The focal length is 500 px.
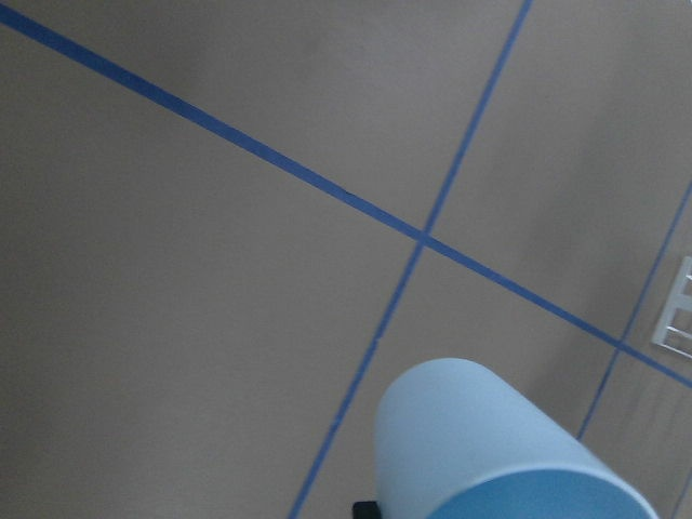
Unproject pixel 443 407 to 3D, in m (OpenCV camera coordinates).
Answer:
(0.029, 0.043, 0.149)

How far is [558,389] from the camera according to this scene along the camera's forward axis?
0.618m

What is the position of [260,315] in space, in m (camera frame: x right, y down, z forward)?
(-0.071, 0.043, 0.414)

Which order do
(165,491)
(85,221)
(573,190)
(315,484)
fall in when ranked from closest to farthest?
(85,221) → (165,491) → (315,484) → (573,190)

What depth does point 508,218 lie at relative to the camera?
0.552 m

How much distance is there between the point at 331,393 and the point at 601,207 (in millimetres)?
381

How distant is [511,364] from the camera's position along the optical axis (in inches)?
23.02

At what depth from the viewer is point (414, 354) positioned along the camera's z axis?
0.518m

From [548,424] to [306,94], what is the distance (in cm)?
31.9

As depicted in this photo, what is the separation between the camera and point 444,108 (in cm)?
49.2

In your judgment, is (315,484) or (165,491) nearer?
(165,491)

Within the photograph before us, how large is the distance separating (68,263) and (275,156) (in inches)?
6.43

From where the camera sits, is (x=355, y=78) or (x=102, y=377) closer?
(x=102, y=377)

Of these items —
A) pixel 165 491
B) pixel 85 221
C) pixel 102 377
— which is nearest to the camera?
pixel 85 221

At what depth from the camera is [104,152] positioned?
0.321 metres

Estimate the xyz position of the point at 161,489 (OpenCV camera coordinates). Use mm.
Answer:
(-146, 179, 396)

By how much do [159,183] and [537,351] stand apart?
0.466 metres

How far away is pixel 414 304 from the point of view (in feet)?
1.659

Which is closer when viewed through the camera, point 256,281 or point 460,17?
point 256,281

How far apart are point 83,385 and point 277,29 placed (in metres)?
0.288

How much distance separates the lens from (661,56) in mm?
570

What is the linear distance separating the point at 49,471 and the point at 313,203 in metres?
0.272

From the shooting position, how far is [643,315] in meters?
0.647
